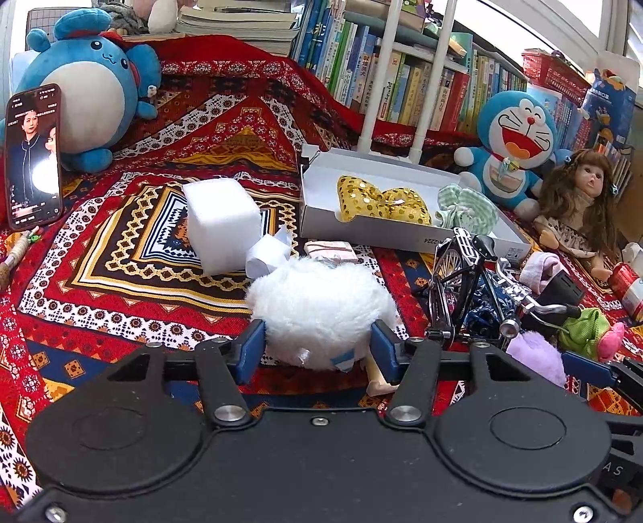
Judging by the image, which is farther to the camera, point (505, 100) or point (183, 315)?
point (505, 100)

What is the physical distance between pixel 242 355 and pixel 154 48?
1.514 feet

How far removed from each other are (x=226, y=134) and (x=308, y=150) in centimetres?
13.5

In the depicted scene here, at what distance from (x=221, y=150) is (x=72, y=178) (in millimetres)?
236

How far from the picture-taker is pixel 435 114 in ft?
1.774

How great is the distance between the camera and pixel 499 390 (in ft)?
0.202

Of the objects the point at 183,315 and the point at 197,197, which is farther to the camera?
the point at 197,197

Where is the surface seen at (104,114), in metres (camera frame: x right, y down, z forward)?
(-0.284, -0.185, 0.289)

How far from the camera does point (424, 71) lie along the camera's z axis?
491 millimetres

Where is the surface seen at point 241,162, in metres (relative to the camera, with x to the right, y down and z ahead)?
(-0.107, -0.127, 0.393)

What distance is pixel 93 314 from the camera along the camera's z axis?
168 millimetres

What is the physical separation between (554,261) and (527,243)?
55mm

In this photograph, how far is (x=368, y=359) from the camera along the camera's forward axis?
0.600ft

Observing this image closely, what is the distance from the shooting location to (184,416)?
5.5 centimetres

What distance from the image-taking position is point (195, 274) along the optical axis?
0.223 metres

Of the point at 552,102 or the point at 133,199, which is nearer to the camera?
the point at 133,199

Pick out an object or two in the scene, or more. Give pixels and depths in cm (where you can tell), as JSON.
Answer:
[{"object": "phone", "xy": [34, 157]}, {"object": "blue plush", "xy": [88, 89], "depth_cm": 24.8}, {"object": "fluffy white plush toy", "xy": [322, 305], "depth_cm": 14.5}, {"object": "white foam block", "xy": [220, 221], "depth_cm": 20.3}]

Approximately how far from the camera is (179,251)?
0.240 meters
